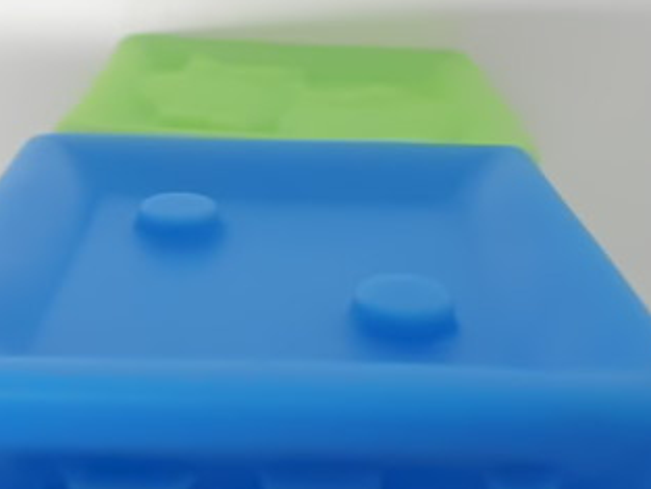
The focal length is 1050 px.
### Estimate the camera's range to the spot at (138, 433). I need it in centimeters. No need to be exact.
7 centimeters

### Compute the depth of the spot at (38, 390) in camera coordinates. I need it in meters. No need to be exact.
0.07 meters

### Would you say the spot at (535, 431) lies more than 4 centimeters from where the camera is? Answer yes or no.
yes

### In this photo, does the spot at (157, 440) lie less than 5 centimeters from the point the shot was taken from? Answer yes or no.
no

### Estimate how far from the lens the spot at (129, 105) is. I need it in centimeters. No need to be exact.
13 centimeters

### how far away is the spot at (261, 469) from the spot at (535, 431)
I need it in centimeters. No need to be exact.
2 centimeters

